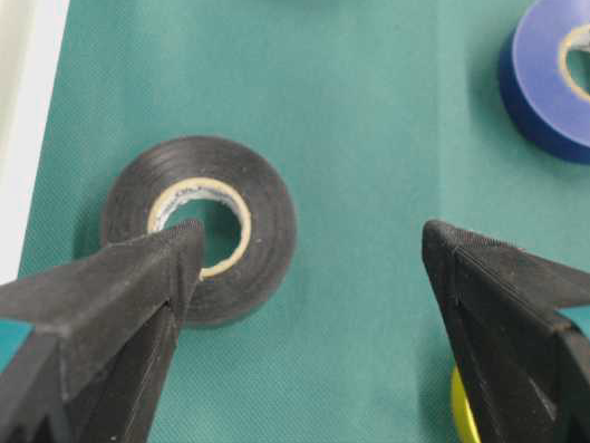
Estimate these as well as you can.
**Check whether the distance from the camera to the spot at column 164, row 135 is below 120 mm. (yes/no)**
no

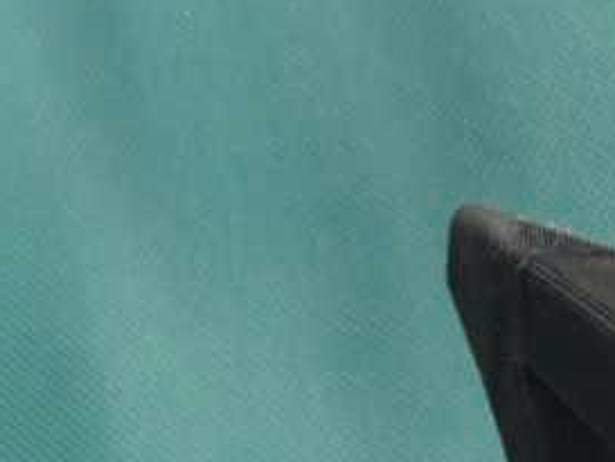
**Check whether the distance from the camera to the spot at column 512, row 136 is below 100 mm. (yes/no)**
no

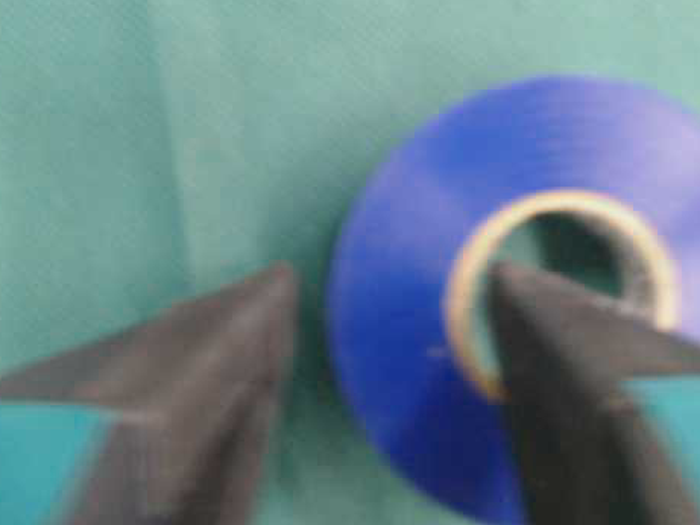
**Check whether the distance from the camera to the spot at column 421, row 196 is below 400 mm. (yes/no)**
yes

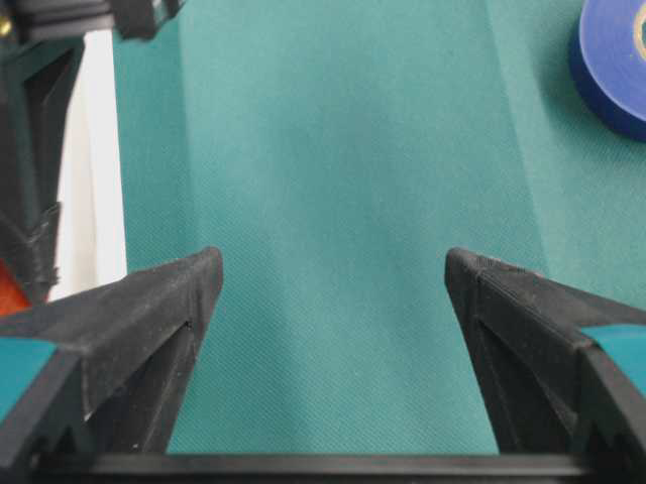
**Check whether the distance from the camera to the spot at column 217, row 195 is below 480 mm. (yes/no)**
yes

